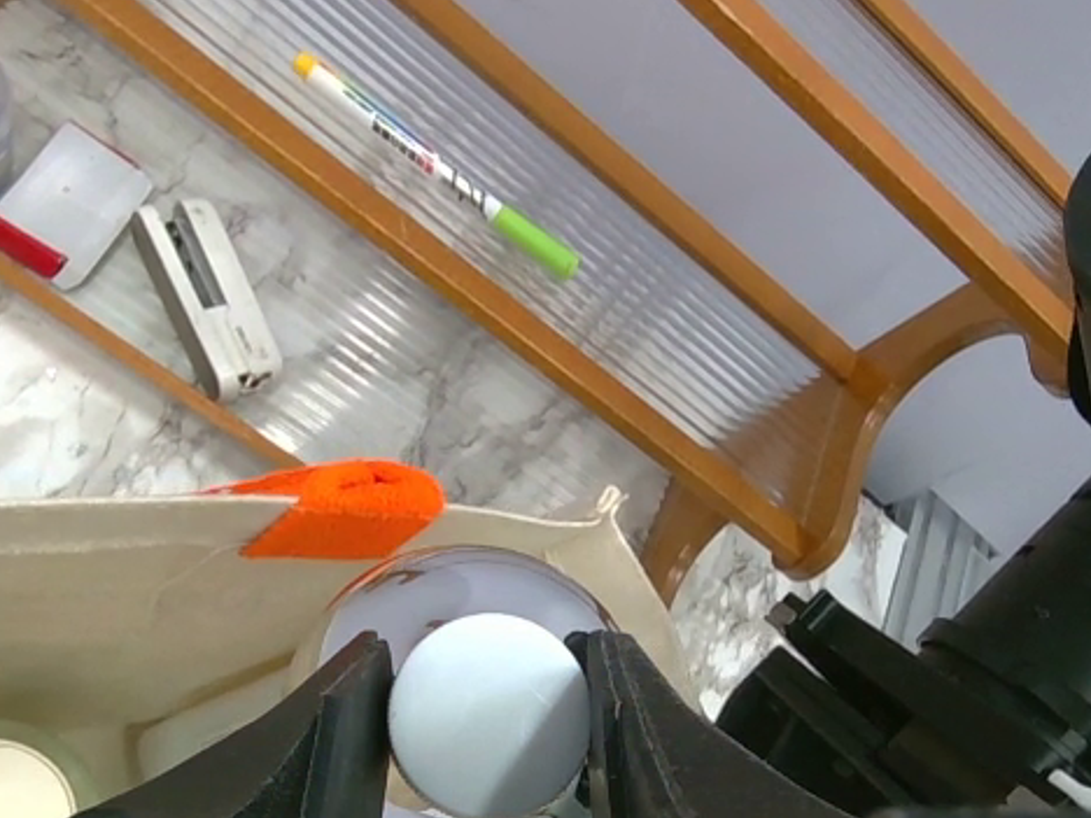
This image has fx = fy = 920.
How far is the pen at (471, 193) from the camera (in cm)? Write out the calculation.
True size ≈ 14.2 cm
Edge pixels: (294, 60), (574, 270)
Size in pixels = √((574 − 294)² + (270 − 60)²) = 350 px
Distance = focal length × true size / size in pixels = 920 × 14.2 / 350 = 37.3 cm
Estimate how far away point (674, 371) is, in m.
0.61
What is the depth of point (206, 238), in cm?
46.1
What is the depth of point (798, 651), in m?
0.24
